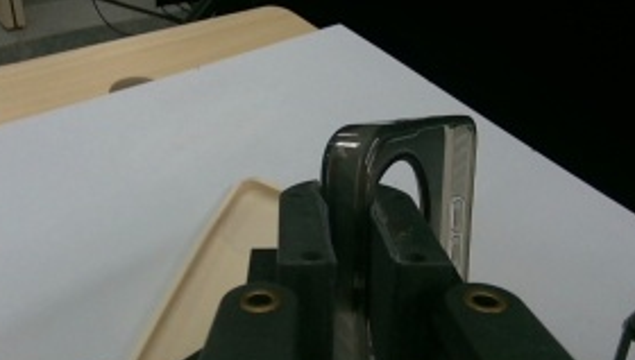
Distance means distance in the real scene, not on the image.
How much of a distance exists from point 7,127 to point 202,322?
20.1 centimetres

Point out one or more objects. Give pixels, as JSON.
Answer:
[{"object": "case", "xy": [395, 161]}]

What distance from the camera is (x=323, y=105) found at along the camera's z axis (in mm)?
437

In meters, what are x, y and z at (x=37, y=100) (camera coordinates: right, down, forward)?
(-0.225, -0.064, 0.388)

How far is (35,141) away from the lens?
32.9cm

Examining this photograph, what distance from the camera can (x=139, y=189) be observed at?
32.1cm

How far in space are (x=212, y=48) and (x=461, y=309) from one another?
47.6 centimetres

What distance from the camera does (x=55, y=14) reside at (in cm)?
161.5

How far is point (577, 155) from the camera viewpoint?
3.021 ft

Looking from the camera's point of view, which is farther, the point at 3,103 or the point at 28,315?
the point at 3,103

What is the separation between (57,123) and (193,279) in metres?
0.17

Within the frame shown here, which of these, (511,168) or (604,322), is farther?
(511,168)

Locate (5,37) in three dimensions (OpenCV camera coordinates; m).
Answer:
(-0.952, -0.437, 1.470)

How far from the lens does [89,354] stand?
238mm

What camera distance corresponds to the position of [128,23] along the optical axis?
166.0cm

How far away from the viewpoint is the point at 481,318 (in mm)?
67

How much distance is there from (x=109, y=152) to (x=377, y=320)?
297 mm

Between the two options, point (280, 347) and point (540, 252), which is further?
point (540, 252)
